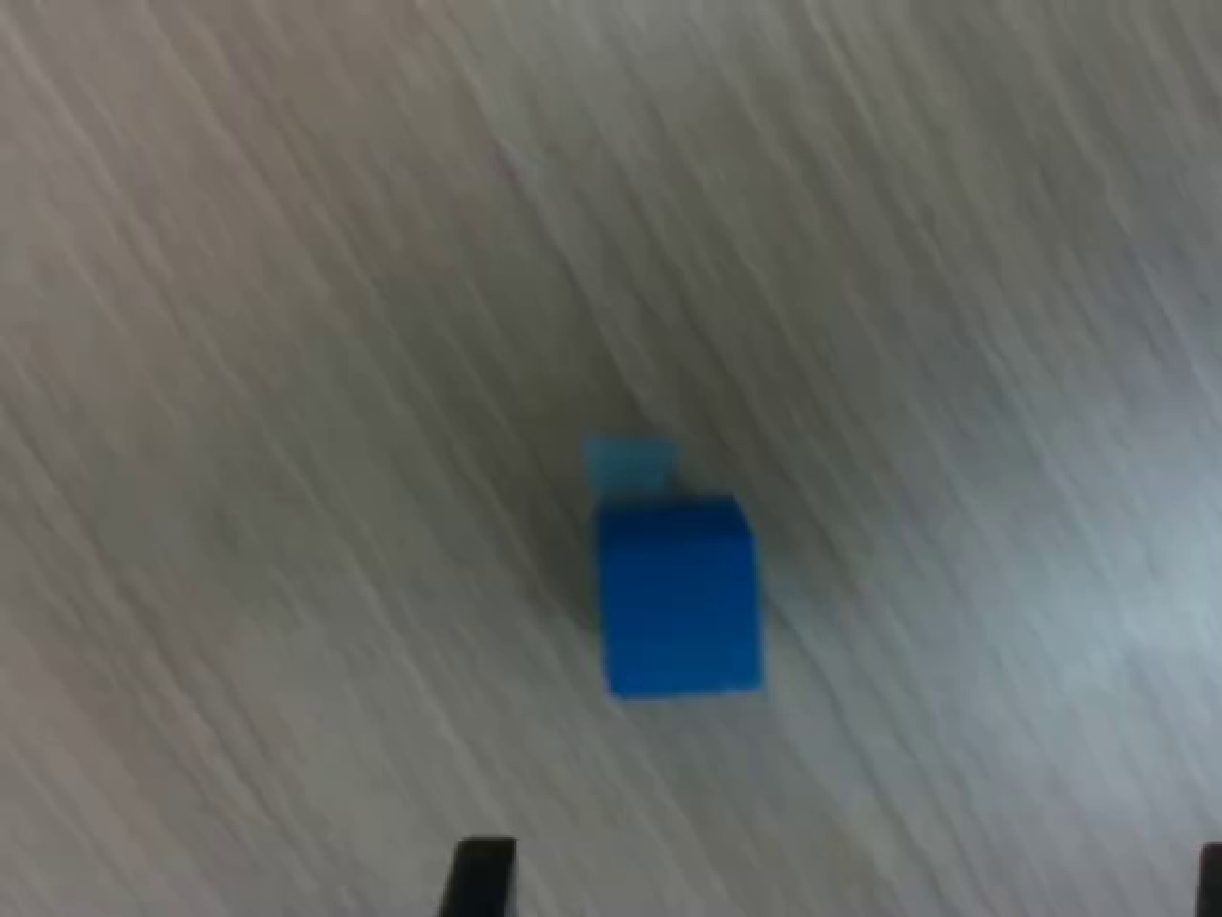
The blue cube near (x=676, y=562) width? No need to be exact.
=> 1 inch
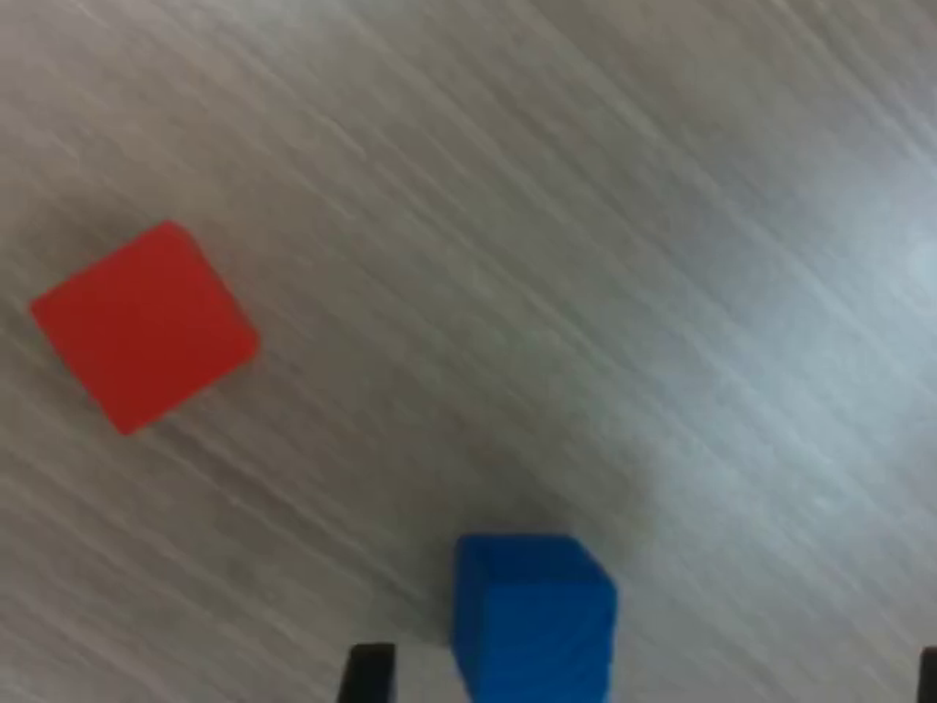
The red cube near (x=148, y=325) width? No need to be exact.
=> 1 inch
